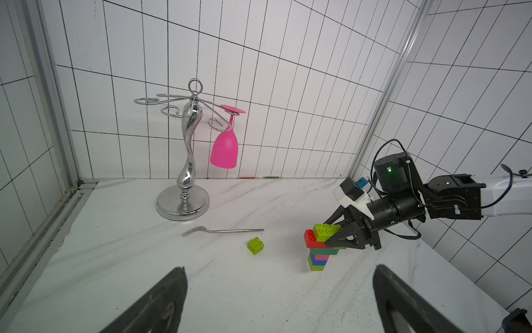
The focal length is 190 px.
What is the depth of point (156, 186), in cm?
59.1
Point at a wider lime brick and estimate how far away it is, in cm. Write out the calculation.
Location: (324, 230)
Opposite edges: (313, 232), (336, 232)
Size in the image = 336 − 313 = 23 px
Real size ≈ 4.9 cm
Distance = focal length × real size / size in the image = 190 × 4.9 / 23 = 40.5 cm
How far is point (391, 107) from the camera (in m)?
0.909
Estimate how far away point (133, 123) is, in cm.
58.0
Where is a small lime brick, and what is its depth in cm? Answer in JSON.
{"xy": [255, 245], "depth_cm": 48.6}
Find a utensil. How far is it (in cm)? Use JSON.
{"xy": [200, 228], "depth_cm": 50.4}
